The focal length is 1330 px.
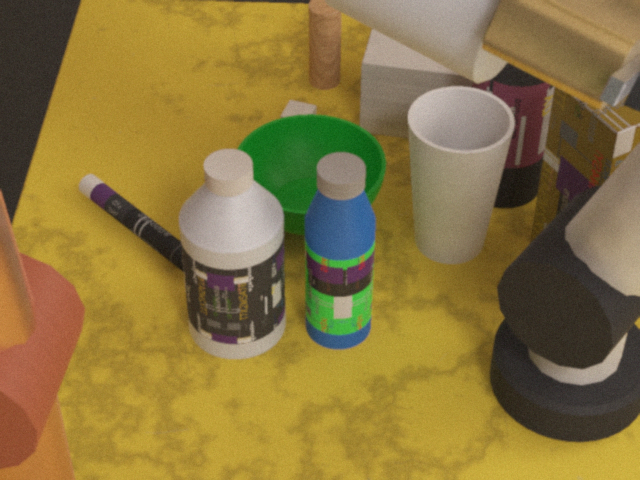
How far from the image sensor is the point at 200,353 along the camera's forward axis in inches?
35.34

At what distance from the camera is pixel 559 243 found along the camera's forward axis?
2.551ft

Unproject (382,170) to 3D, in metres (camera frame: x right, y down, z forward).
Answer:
(0.045, -0.050, 0.963)

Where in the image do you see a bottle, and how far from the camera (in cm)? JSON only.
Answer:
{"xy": [233, 260], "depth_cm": 82.9}

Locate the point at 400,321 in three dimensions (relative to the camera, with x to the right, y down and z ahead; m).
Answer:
(0.056, 0.056, 0.919)

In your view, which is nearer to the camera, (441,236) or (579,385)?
(579,385)

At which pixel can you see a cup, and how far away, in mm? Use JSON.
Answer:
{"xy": [456, 176], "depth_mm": 891}

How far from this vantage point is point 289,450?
840mm

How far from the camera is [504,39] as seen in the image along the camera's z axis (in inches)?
18.72

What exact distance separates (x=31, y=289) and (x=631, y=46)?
0.312 metres

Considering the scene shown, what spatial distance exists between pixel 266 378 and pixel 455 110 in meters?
0.231

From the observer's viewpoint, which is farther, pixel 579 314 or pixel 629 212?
pixel 579 314

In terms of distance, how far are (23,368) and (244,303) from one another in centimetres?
26.7

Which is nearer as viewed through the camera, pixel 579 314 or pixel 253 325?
pixel 579 314

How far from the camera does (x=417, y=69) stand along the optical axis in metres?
1.014

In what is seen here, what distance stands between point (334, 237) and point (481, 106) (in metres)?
0.168

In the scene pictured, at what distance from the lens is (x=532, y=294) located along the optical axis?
0.786m

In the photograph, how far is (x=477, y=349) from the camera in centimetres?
90.1

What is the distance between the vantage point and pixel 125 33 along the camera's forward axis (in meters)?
1.165
